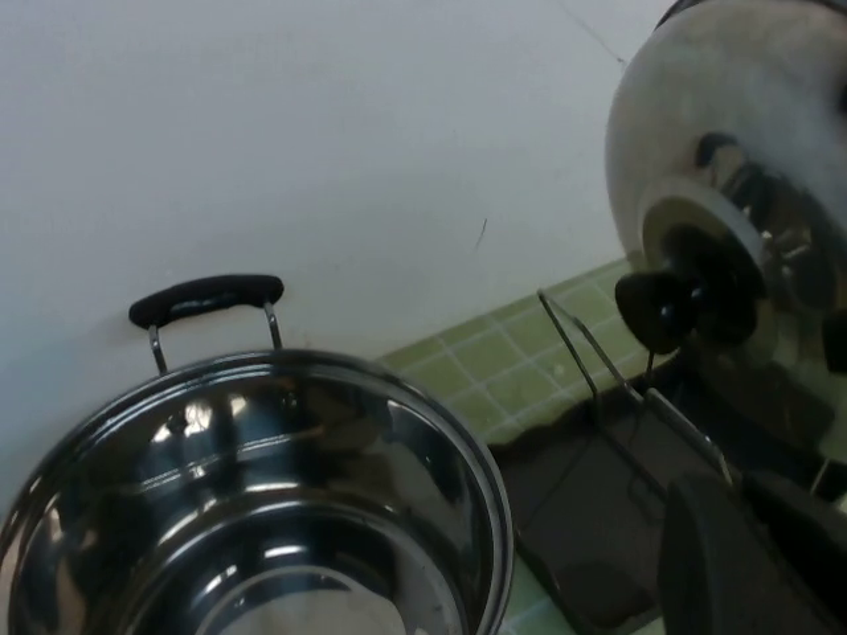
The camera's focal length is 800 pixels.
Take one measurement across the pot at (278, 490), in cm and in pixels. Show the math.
Actual span ≈ 22.2 cm
Edge pixels: (48, 455), (490, 455)
Span in the image = 490 − 48 = 442 px
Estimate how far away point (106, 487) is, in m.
0.44
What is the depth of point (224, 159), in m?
0.43
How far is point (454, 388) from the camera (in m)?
0.61
